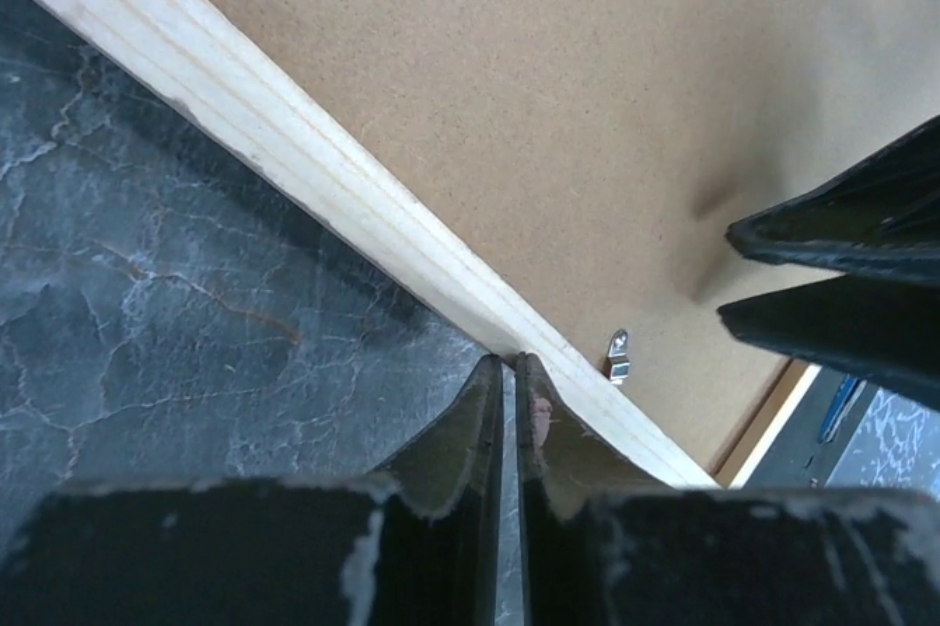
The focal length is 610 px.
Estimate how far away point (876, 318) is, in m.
0.190
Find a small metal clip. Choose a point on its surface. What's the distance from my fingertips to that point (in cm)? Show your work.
Where the fingertips would meet: at (507, 367), depth ~ 14.9 cm
Small metal clip: at (618, 342), depth ~ 18.9 cm
Ahead = object depth - fingertip depth = 18.9 - 14.9 = 4.0 cm
Right of the fingertips ~ 3.4 cm
Down from the fingertips ~ -0.3 cm
Straight-line distance = sqrt(ahead**2 + right**2 + down**2) = sqrt(4.0**2 + 3.4**2 + (-0.3)**2) = 5.3 cm
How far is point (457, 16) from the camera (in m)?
0.119
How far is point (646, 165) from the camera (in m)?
0.168
